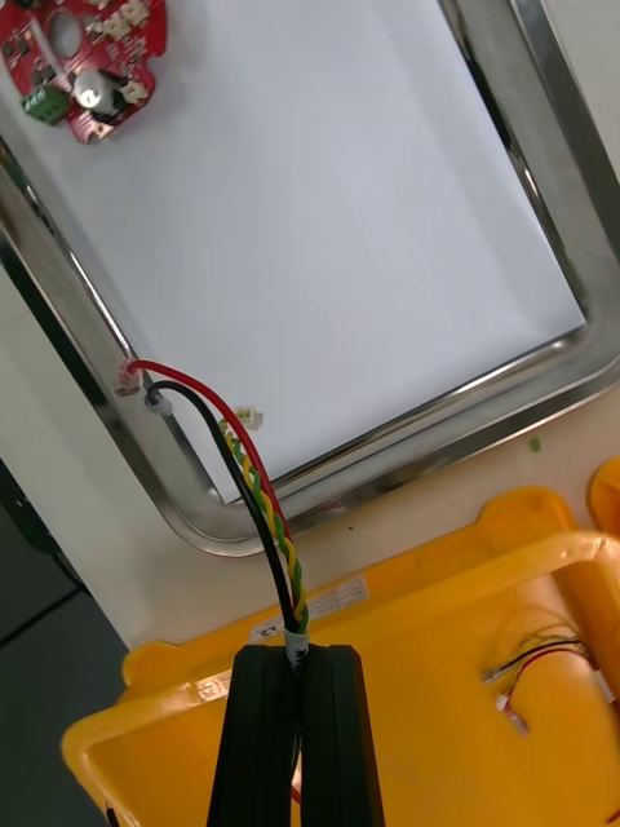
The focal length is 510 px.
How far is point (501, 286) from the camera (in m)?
0.250
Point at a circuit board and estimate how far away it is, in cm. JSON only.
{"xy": [115, 44], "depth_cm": 22.9}
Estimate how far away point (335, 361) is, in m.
0.267
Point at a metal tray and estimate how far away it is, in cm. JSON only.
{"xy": [517, 61], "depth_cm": 21.3}
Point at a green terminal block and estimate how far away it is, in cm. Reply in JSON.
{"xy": [48, 105], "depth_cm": 23.8}
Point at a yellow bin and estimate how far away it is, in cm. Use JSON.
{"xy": [425, 636], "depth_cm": 30.5}
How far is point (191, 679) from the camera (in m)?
0.255
